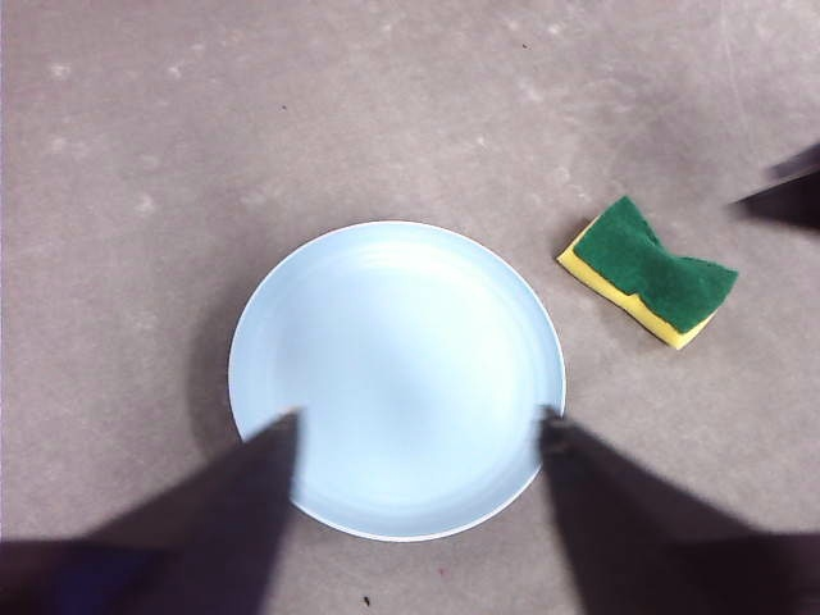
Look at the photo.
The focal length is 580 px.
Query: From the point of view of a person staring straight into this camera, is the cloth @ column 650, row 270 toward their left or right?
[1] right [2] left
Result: 2
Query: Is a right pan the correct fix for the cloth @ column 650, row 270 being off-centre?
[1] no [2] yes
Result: 2
